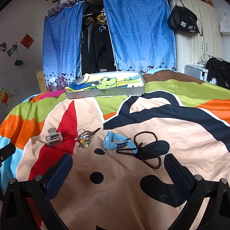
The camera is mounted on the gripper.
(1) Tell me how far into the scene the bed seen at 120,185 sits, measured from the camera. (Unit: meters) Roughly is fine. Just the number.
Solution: 0.17
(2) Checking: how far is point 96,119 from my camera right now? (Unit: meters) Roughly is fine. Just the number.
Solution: 0.40
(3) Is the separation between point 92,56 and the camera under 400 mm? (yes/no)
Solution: no
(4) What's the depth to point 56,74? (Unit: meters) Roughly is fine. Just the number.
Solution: 1.22
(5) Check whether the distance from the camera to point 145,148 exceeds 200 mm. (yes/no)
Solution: yes
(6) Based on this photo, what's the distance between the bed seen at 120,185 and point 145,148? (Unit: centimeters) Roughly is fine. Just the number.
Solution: 14
